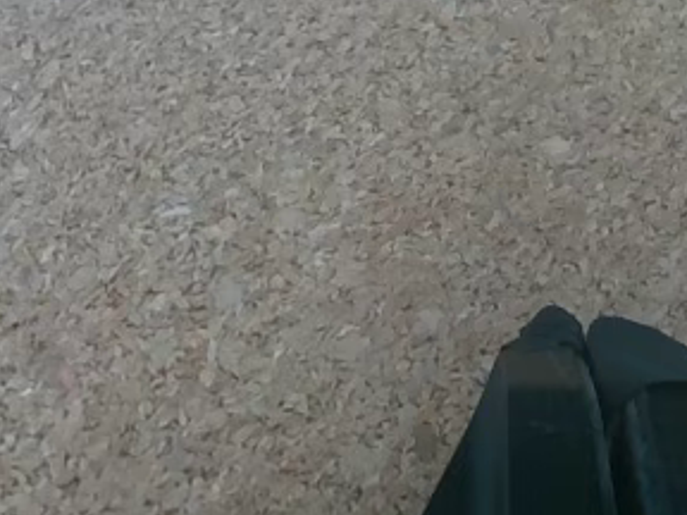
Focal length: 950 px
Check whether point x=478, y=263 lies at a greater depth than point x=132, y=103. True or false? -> False
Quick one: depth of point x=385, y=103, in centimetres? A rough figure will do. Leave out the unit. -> 13
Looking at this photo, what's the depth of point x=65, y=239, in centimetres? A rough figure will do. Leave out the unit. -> 12
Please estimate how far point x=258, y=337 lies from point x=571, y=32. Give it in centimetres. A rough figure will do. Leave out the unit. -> 6
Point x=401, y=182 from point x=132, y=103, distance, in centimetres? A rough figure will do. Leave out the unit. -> 4
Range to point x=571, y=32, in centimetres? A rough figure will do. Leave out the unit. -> 13
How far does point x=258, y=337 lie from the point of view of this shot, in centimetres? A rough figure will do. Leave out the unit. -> 11
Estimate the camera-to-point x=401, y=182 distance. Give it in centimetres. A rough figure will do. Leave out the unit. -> 12
